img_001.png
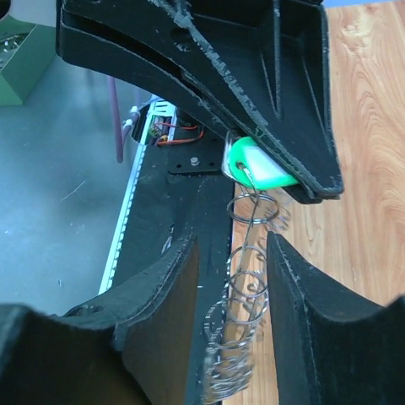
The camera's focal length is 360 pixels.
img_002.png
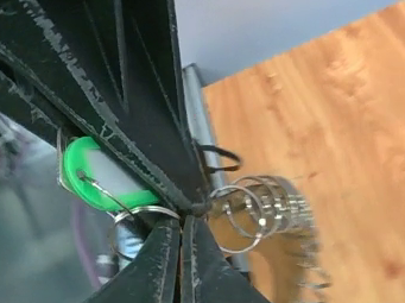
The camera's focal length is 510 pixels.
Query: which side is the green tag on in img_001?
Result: right
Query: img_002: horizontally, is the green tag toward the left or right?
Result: left
